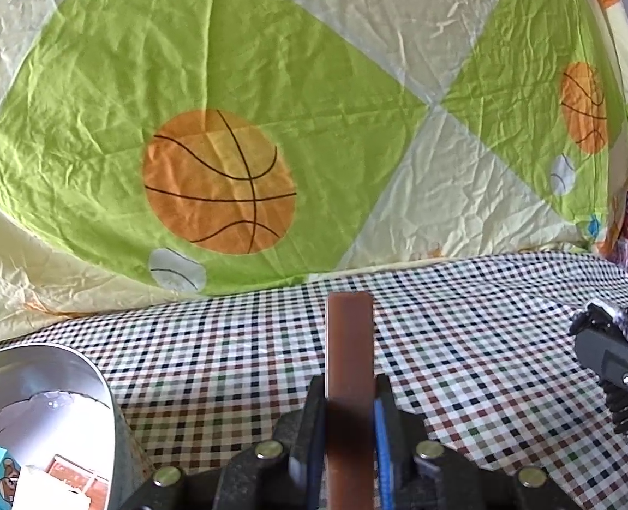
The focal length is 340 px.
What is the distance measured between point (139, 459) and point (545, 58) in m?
0.616

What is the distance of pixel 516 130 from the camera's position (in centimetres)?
37.2

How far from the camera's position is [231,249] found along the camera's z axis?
0.357m

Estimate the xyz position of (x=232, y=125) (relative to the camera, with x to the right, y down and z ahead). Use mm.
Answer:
(-81, -128, 303)

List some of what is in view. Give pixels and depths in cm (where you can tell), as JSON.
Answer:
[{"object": "round metal tin", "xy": [60, 382]}, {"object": "brown comb", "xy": [350, 409], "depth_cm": 9.7}, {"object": "desk", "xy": [496, 366], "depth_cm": 23.0}]

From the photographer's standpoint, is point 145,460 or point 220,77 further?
point 220,77

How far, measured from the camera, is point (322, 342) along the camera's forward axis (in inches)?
11.31

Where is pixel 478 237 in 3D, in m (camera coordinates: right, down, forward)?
(0.223, -0.030, 0.419)

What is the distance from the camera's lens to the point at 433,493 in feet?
0.185

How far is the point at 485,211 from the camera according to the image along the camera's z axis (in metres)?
0.406

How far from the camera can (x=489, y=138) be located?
1.212ft

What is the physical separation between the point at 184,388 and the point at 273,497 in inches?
8.15

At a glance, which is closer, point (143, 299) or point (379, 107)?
point (379, 107)

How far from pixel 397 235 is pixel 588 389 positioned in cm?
28.0

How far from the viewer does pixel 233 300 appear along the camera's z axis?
1.240 ft

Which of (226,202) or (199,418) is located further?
(226,202)

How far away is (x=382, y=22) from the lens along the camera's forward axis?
0.295m

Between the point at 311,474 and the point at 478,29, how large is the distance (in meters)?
0.469
